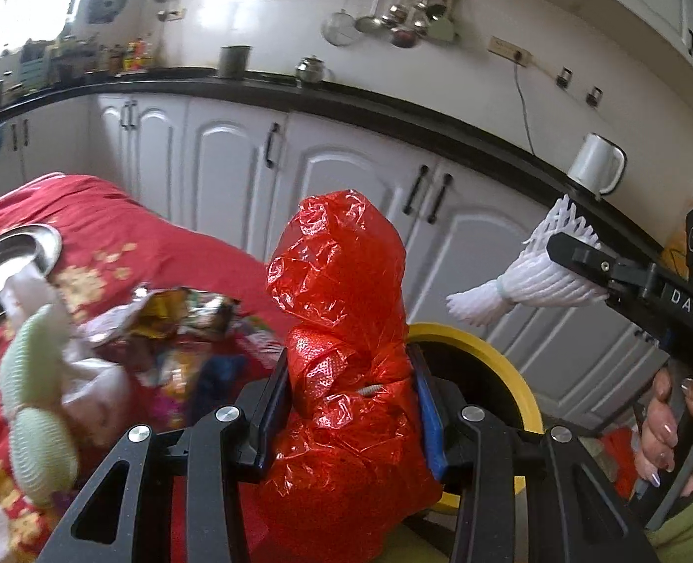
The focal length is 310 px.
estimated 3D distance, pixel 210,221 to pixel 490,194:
869mm.
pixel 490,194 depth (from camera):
612mm.
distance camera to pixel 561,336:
695mm.
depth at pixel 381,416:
84mm.
